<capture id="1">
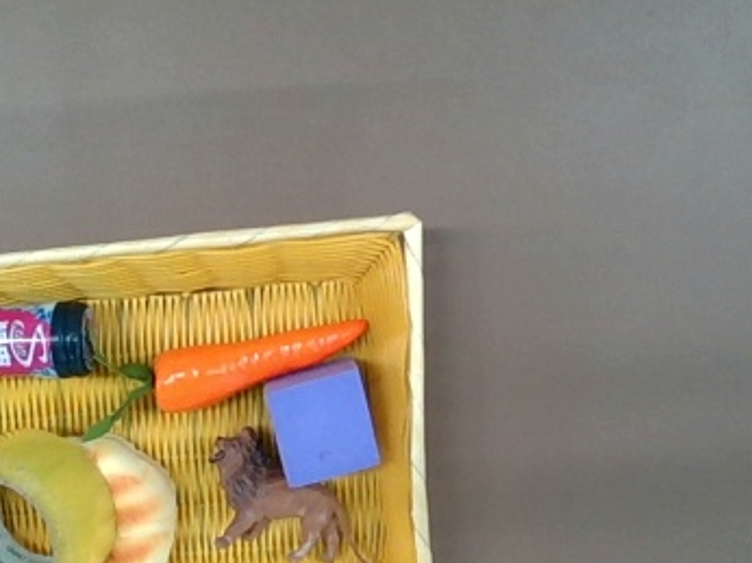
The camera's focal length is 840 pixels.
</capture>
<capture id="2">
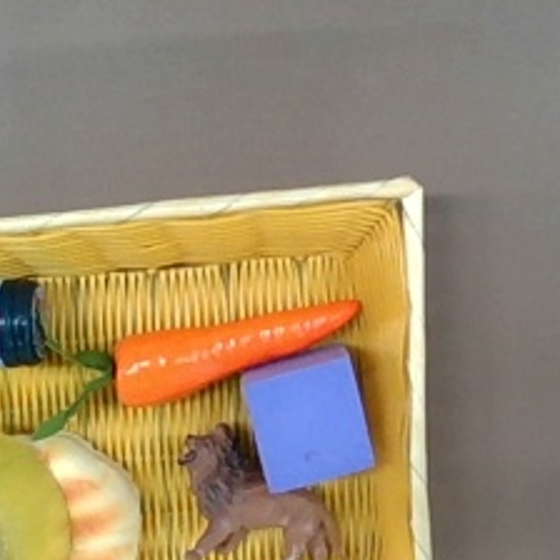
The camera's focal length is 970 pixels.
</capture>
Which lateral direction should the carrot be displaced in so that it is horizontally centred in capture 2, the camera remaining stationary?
right
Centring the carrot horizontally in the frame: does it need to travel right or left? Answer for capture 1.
right
